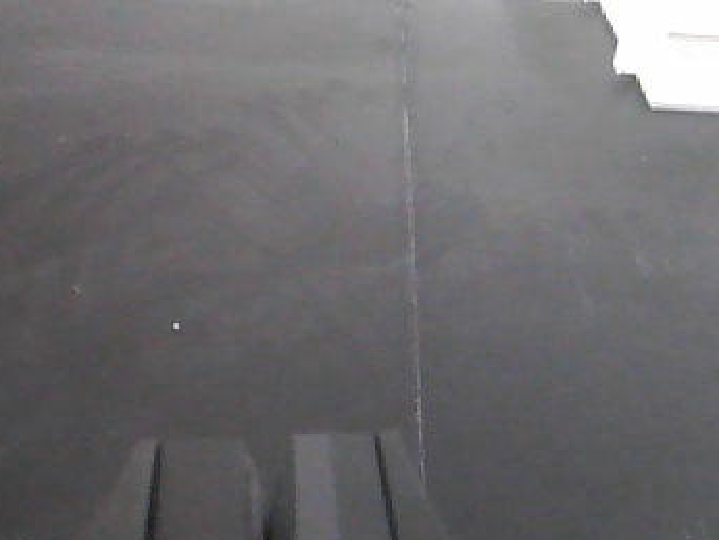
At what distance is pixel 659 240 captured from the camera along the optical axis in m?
0.476

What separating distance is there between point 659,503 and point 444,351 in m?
0.095

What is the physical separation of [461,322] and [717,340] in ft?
0.321

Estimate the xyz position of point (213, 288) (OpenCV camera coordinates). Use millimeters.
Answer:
(-60, 8, 419)

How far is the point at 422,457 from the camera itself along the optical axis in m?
0.346

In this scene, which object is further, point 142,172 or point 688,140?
point 688,140

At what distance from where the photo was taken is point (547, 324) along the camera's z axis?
41.5 cm

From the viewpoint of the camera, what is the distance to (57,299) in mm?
403

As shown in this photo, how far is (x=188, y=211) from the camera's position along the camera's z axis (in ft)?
1.536

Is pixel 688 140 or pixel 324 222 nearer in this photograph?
pixel 324 222

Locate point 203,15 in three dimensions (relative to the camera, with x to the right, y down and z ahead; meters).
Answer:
(-0.105, -0.172, 0.687)

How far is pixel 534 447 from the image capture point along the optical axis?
355 millimetres

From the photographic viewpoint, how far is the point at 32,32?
2.107 feet

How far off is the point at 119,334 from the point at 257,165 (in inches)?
5.97

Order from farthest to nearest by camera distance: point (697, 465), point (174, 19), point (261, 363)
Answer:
point (174, 19)
point (261, 363)
point (697, 465)

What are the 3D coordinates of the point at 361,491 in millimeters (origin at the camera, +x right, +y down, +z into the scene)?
(0, 22, 101)

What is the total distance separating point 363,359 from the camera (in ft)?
1.271

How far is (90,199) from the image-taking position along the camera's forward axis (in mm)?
471

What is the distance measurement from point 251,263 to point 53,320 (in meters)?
0.088

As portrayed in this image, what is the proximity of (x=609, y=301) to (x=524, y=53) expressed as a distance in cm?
27.4

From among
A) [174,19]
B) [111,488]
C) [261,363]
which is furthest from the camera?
[174,19]

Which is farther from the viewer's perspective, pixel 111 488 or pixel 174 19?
pixel 174 19

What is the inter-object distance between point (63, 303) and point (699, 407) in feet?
0.789
